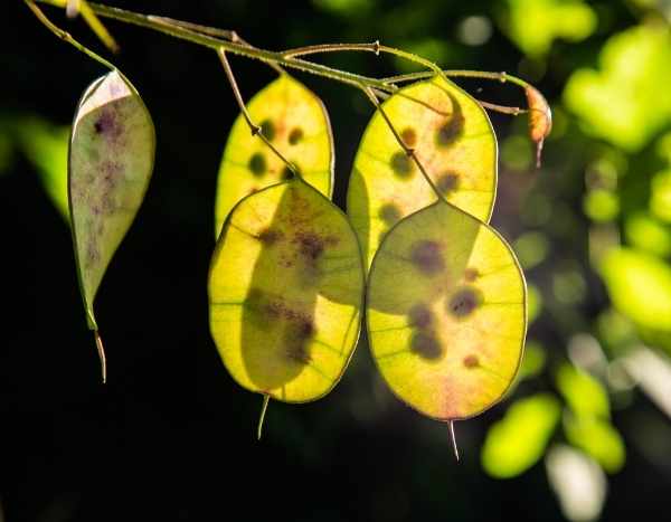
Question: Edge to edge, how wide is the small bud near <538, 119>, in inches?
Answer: 0.2 in.

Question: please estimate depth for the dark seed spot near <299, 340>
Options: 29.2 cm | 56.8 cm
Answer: 29.2 cm

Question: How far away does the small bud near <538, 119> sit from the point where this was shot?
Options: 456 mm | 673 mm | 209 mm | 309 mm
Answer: 309 mm

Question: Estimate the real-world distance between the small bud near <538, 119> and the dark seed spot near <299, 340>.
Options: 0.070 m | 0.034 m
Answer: 0.070 m

